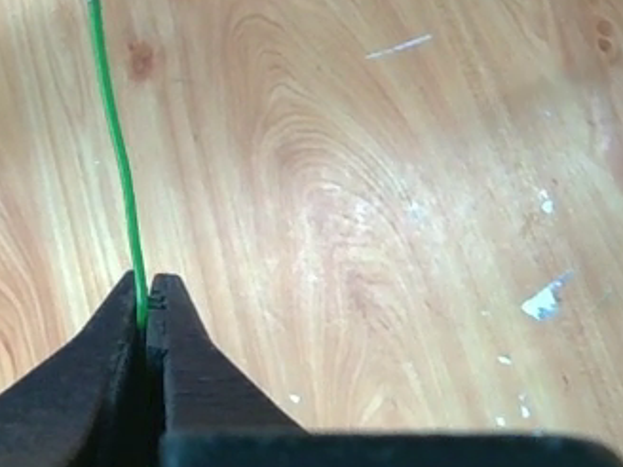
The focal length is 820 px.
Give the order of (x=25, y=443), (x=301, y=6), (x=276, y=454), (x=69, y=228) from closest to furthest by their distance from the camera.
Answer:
(x=276, y=454)
(x=25, y=443)
(x=301, y=6)
(x=69, y=228)

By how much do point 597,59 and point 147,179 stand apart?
162mm

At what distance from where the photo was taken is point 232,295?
296mm

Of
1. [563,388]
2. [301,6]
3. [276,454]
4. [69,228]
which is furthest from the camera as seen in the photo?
[69,228]

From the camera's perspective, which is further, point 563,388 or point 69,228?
point 69,228

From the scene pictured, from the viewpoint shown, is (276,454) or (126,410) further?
(126,410)

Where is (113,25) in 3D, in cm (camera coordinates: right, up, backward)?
(-8.2, 8.6, -32.6)

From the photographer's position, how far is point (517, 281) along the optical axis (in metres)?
0.260

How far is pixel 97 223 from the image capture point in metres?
0.322

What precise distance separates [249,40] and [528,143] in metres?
0.107

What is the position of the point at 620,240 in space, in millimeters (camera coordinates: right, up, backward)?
(87, -1, -250)

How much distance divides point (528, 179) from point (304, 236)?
7.5cm

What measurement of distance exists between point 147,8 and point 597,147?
0.176 meters

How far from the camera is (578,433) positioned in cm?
25.1

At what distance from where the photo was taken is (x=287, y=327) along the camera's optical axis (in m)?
0.287

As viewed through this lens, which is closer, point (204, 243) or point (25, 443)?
point (25, 443)

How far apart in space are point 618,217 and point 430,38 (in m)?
0.080

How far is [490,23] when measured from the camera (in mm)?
268

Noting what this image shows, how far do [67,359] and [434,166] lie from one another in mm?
190

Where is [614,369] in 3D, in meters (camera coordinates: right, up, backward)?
(0.084, -0.038, -0.248)

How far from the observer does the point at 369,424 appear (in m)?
0.274

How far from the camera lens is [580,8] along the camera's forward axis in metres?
0.258

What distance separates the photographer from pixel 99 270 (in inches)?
12.58
